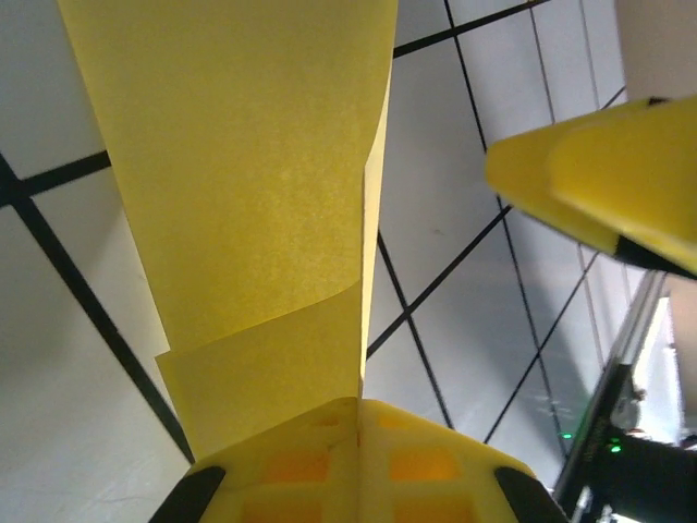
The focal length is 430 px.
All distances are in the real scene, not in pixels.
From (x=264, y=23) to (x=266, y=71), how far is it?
0.54 inches

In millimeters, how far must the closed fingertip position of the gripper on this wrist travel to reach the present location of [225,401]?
46

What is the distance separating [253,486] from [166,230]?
0.251 feet

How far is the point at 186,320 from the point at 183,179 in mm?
39

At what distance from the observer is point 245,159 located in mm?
123

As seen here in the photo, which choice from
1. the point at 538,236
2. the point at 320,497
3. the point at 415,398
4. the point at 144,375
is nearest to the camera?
the point at 320,497

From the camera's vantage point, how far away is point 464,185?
8.62 inches

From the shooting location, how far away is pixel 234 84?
11.9 centimetres

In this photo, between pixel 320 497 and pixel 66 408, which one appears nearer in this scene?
pixel 320 497

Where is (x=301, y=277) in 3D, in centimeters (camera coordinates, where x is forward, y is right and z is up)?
(13.3, -1.4, -0.4)

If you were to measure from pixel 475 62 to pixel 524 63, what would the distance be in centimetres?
6.1

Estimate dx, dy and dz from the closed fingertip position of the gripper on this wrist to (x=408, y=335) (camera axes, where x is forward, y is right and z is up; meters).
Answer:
(0.095, 0.026, 0.003)

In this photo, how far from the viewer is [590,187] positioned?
0.102 meters

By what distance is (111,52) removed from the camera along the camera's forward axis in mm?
104

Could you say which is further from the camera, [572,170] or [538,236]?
[538,236]

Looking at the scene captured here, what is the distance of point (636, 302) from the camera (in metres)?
0.448

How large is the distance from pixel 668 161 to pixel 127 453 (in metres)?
0.145

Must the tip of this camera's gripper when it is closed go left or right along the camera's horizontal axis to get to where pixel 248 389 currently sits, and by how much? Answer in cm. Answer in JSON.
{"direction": "left", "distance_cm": 3.0}

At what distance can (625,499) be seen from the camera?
0.313m

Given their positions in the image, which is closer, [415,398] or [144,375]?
[144,375]

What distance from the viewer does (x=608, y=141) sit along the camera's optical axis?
0.099 metres

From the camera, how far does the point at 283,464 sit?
0.237ft

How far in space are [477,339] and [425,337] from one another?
46mm

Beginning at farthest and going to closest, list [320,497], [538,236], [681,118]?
[538,236] → [681,118] → [320,497]

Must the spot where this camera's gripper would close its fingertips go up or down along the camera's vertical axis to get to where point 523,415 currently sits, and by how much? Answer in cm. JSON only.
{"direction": "down", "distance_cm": 6.0}

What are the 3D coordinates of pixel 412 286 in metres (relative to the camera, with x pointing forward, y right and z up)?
(0.190, 0.029, -0.010)

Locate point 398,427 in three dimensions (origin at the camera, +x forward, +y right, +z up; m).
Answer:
(0.077, 0.009, -0.029)
